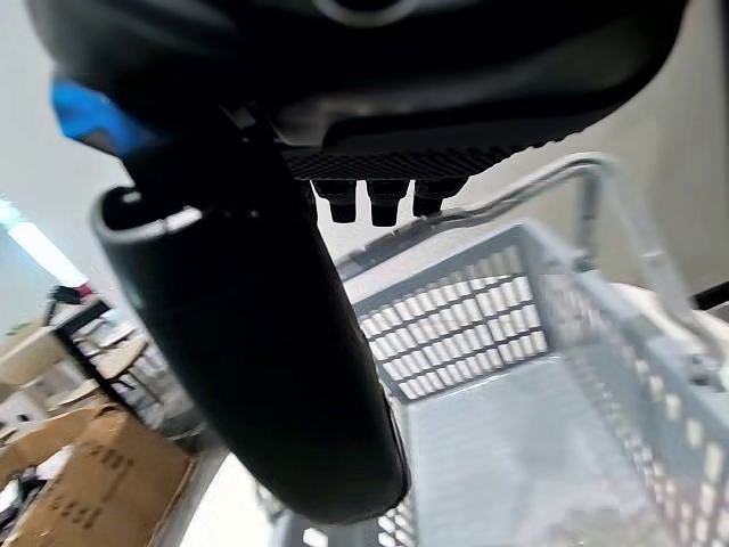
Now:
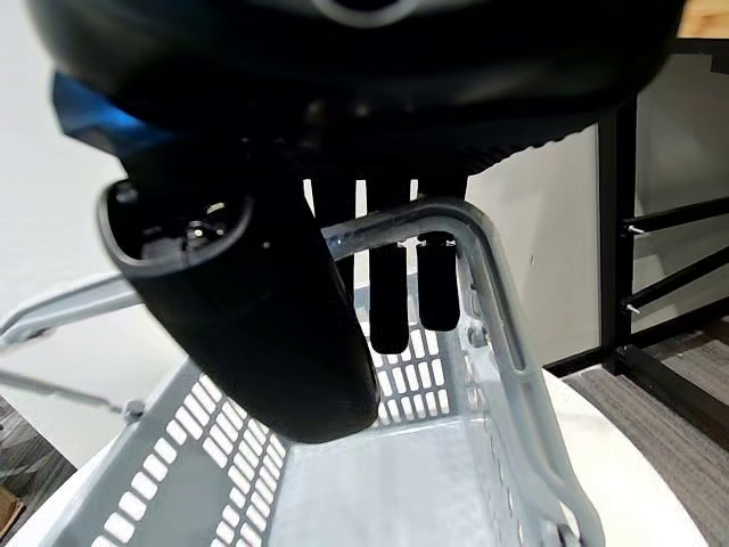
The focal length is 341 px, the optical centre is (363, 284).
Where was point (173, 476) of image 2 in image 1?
hidden
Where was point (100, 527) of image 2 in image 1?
hidden
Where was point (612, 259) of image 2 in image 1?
out of view
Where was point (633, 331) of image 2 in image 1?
out of view
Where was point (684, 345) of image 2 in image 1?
out of view
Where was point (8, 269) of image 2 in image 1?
hidden
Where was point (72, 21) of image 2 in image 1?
on the gripper
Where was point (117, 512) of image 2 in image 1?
hidden
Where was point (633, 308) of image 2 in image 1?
out of view
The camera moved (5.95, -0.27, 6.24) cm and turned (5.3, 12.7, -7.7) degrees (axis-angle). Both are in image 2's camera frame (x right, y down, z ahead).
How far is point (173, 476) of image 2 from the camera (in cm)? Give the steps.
In image 1: hidden, so can't triangulate
Depth by eye ≈ 23.8 cm
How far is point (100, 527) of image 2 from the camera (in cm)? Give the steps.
In image 1: hidden, so can't triangulate
Depth by eye ≈ 19.3 cm
